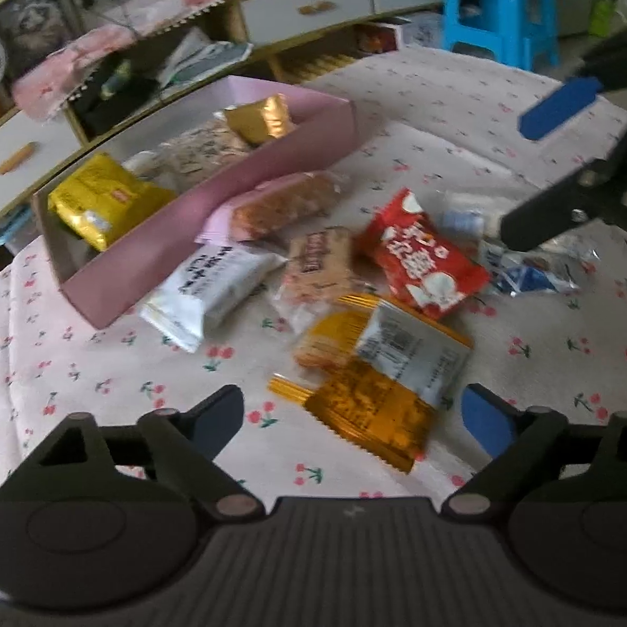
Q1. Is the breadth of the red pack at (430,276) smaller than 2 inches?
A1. Yes.

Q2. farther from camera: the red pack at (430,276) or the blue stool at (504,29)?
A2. The blue stool.

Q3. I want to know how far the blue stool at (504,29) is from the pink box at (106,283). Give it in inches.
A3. 52.7 inches.

